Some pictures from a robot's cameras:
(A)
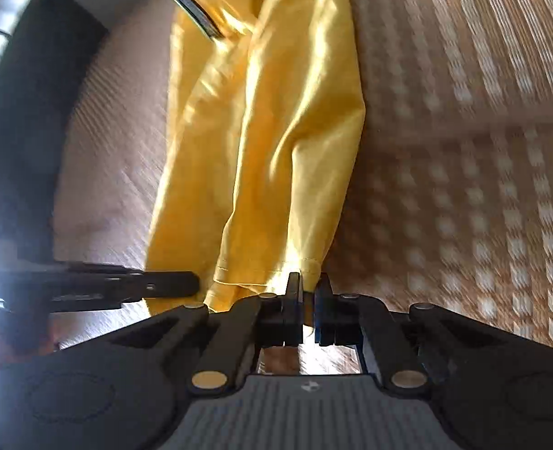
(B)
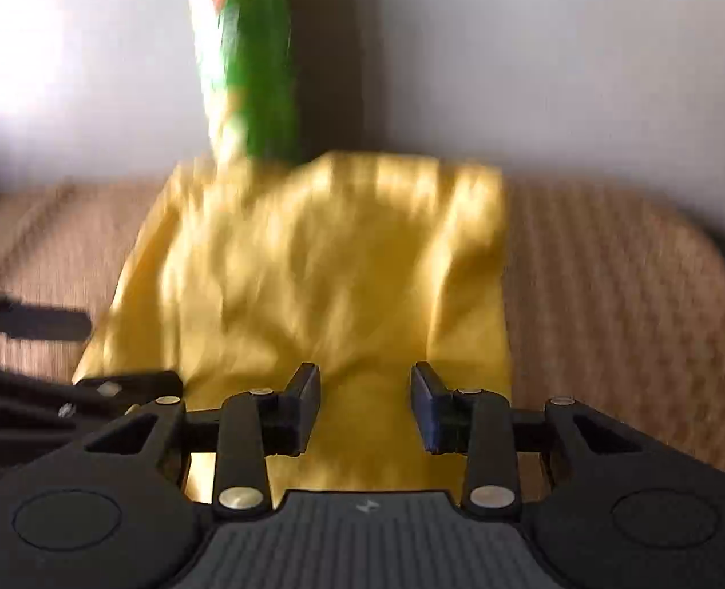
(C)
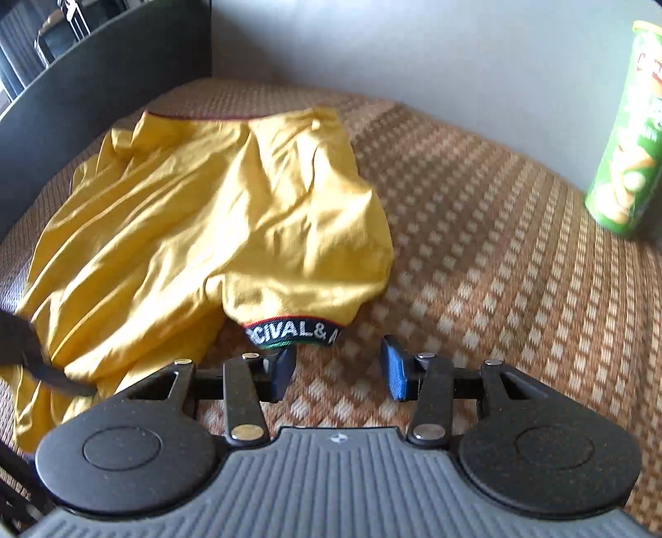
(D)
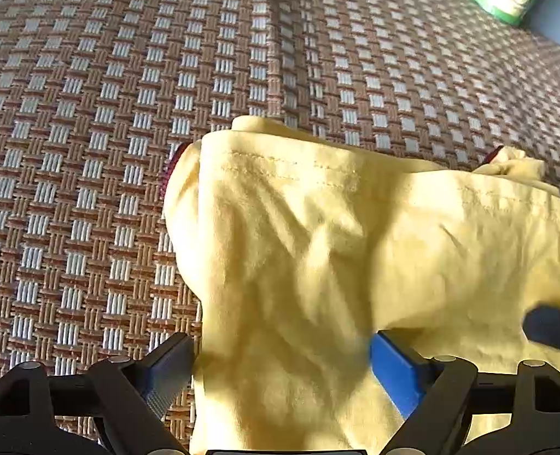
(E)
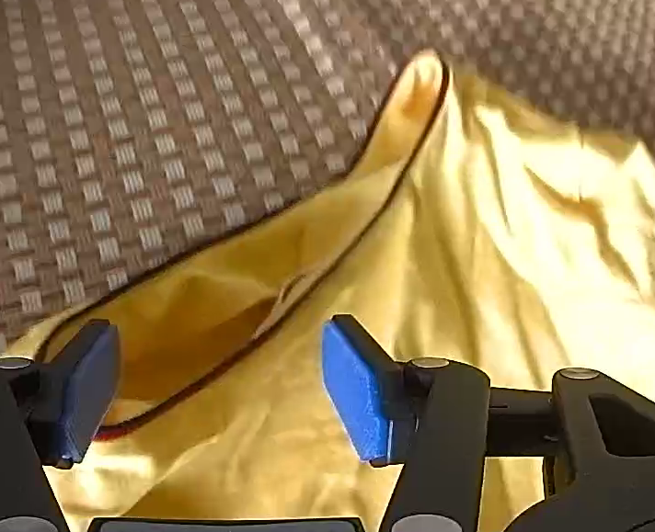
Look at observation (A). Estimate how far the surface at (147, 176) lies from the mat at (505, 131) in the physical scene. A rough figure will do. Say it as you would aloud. seventeen inches
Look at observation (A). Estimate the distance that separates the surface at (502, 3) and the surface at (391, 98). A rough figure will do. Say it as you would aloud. five inches
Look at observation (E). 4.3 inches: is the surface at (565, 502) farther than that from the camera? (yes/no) no
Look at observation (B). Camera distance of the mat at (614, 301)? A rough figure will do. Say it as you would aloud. eight inches
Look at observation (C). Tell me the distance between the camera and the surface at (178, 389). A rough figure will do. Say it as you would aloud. three inches
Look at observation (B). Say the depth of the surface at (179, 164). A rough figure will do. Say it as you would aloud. thirteen inches
